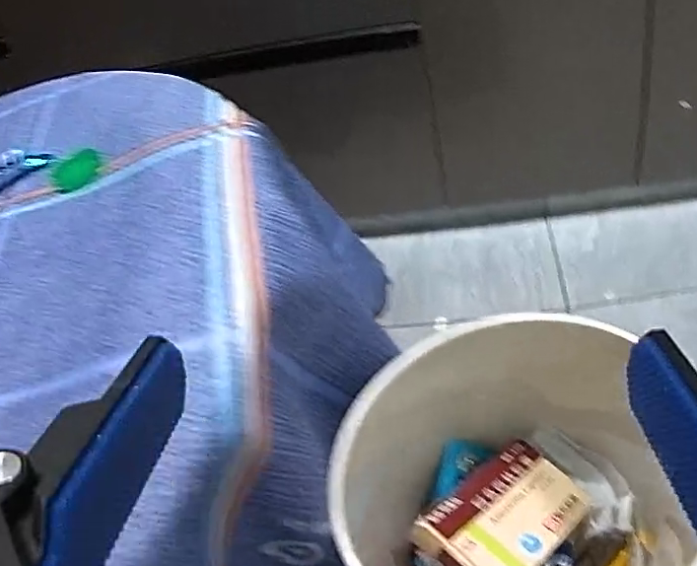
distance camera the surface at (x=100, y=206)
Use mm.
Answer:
Estimated at 333 mm.
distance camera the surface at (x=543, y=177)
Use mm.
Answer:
Estimated at 956 mm.
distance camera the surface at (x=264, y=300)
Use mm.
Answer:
Estimated at 263 mm.
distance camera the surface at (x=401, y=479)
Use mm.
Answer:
Estimated at 381 mm.
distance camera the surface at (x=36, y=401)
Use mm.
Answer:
Estimated at 241 mm.
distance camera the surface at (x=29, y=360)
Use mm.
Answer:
Estimated at 260 mm.
